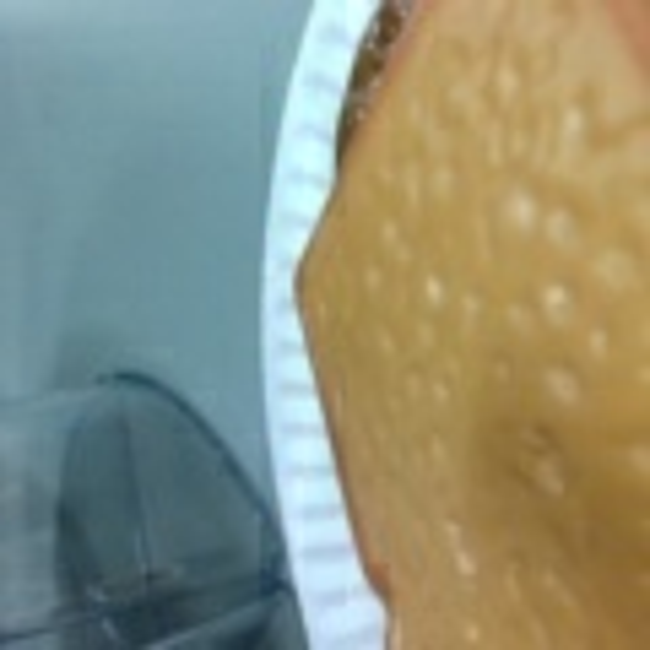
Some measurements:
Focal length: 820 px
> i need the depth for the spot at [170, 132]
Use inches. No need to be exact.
Roughly 10 inches.
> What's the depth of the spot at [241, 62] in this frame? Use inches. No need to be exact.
Roughly 8 inches.
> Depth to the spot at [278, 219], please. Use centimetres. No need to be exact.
Roughly 17 centimetres.
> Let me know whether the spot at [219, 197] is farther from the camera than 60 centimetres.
Nope.
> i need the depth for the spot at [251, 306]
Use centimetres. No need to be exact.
Roughly 22 centimetres.
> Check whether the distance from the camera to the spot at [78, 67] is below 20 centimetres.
Nope.
